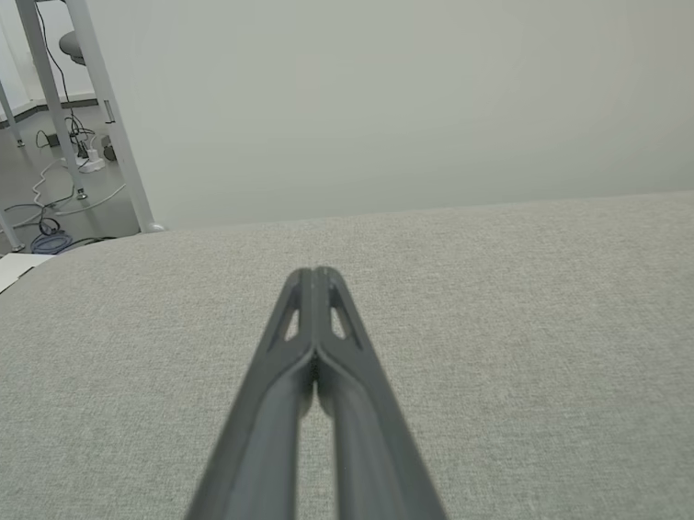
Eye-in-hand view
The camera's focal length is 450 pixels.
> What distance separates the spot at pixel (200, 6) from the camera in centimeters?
It's roughly 56.5 centimeters from the lens.
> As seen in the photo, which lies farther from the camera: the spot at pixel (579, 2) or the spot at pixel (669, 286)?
The more distant is the spot at pixel (579, 2).
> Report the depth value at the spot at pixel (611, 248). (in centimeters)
38.6 centimeters.
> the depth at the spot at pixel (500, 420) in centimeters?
It's roughly 25.3 centimeters from the lens.
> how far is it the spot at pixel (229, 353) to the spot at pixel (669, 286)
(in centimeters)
I get 31.2 centimeters.
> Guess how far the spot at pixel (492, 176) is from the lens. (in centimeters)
Roughly 70.5 centimeters.
